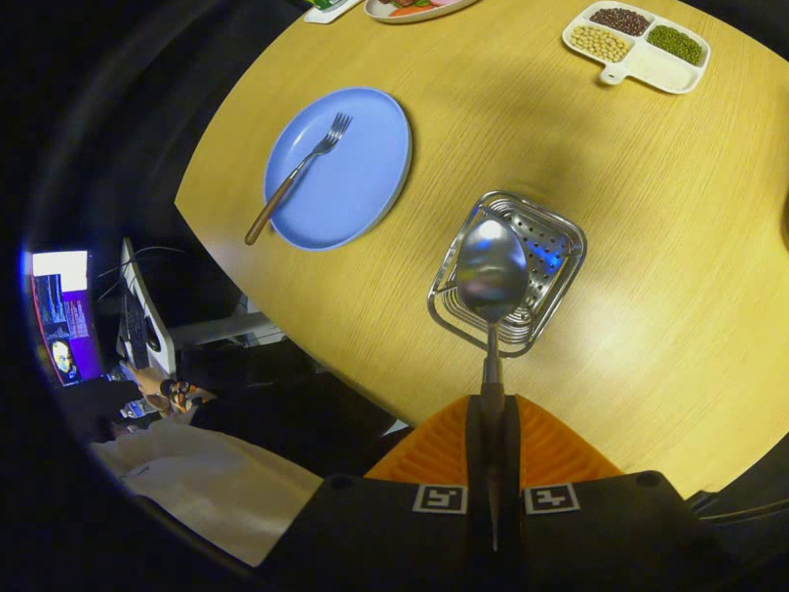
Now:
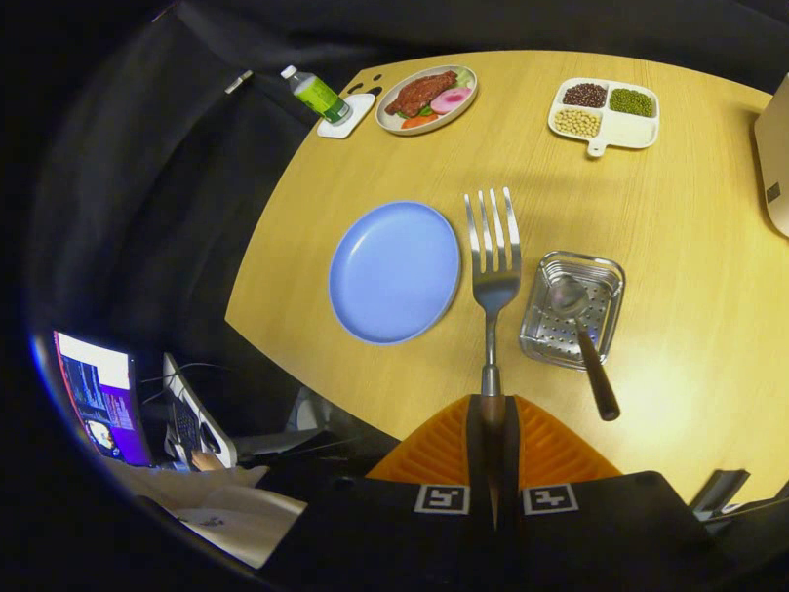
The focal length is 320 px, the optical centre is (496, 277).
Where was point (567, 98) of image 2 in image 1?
[596, 17]
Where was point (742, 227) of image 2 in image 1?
[755, 225]
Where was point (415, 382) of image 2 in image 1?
[333, 302]
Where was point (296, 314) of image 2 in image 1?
[235, 209]
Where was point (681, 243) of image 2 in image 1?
[677, 215]
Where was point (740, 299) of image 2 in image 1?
[718, 303]
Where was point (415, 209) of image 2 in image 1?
[376, 97]
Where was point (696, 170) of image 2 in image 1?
[727, 138]
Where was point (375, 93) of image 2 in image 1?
out of view
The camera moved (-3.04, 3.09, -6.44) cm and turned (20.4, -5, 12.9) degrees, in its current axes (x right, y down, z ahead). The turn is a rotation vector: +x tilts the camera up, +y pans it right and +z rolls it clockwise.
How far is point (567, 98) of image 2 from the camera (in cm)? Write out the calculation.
Match in image 1: (596, 17)
Lens distortion: too large to triangulate
Depth ~ 39.9 cm
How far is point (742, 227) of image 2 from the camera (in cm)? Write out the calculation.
Match in image 1: (755, 225)
Lens distortion: too large to triangulate
Depth ~ 29.2 cm
